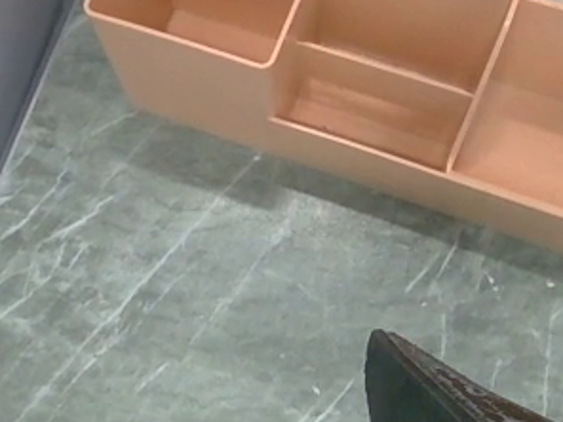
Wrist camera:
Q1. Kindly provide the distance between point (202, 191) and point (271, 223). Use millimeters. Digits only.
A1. 38

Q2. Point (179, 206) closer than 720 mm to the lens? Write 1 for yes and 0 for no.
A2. 1

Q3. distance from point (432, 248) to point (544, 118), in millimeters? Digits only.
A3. 76

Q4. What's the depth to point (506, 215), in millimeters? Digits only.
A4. 341

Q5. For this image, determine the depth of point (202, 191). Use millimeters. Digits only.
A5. 372

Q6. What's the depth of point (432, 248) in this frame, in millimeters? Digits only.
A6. 361

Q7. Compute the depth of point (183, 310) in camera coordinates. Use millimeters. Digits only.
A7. 353

